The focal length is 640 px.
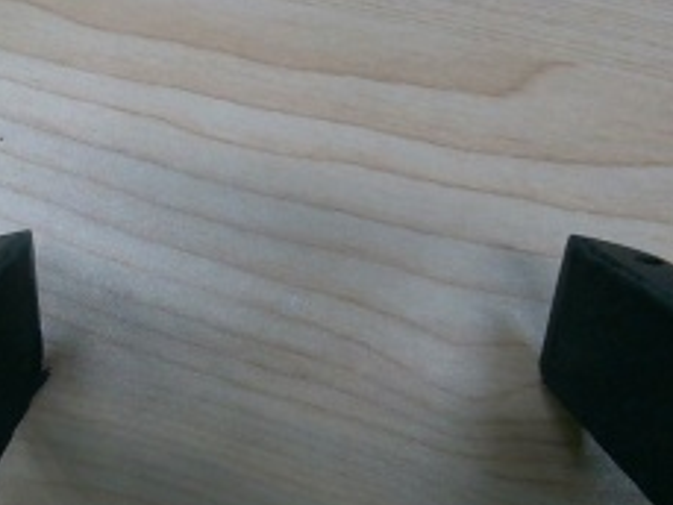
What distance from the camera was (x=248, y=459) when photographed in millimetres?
94

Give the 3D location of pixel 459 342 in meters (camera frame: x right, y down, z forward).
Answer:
(0.019, 0.014, 0.107)

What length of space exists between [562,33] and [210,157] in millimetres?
80

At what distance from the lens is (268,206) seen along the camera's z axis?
0.114m

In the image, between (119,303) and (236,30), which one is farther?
(236,30)

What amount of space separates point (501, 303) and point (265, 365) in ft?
0.132

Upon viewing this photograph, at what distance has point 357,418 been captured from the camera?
0.099m

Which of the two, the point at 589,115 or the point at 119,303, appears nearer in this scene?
the point at 119,303

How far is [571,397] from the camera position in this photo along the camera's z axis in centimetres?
10.0

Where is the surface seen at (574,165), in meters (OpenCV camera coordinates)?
(0.043, -0.016, 0.127)

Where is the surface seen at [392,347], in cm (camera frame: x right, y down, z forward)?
(0.8, 1.5, 10.5)

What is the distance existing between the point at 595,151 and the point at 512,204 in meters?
0.021

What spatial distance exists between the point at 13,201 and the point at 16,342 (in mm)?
40

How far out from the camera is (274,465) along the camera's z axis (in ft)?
0.309

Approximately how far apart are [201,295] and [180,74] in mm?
48

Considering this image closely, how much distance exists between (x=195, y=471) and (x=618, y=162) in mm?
94

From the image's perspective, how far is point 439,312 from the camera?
0.109 m

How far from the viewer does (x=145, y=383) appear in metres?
0.096

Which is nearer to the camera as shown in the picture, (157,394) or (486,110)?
(157,394)

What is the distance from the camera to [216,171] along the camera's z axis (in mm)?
115

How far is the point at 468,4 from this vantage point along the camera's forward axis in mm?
143
